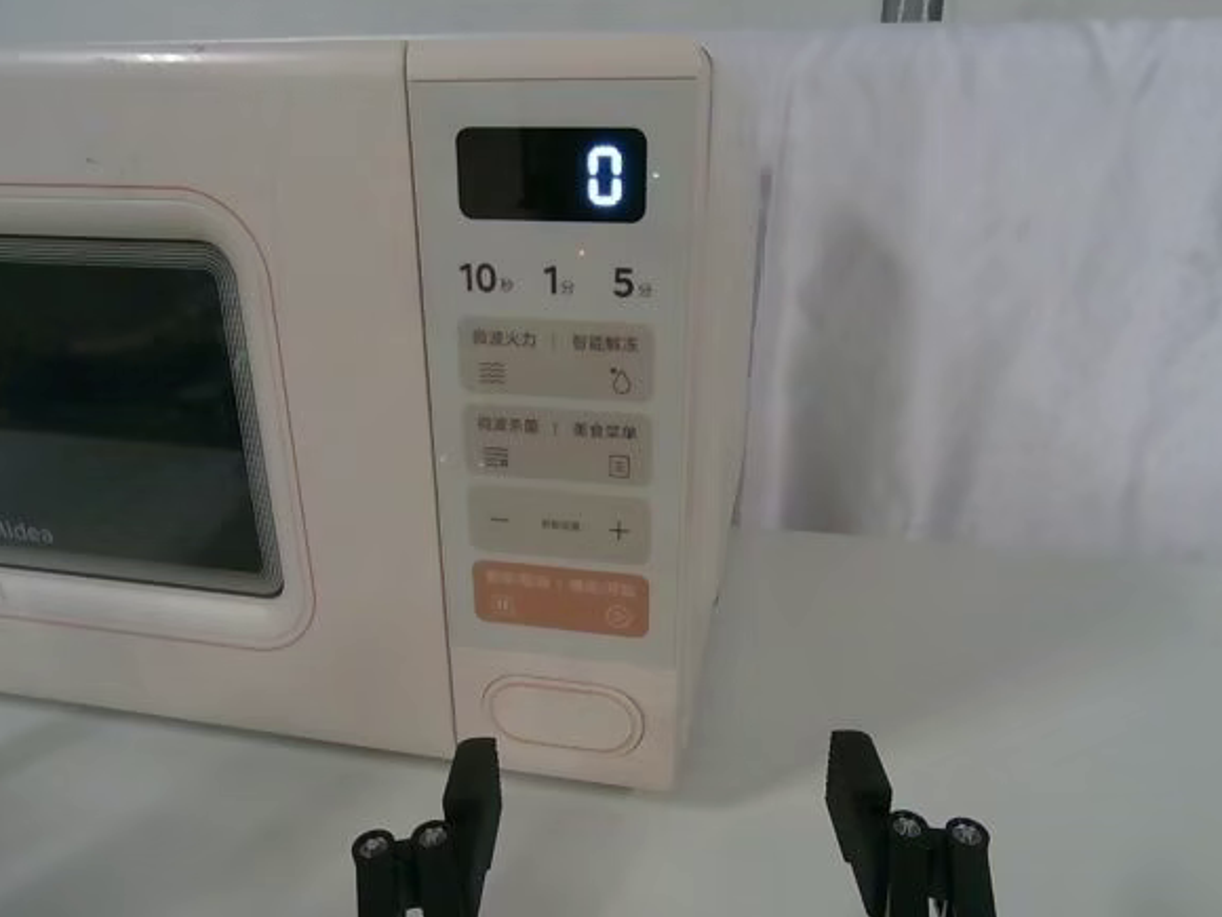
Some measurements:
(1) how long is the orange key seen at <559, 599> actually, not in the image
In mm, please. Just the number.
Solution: 58
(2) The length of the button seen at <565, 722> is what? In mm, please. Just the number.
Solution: 57
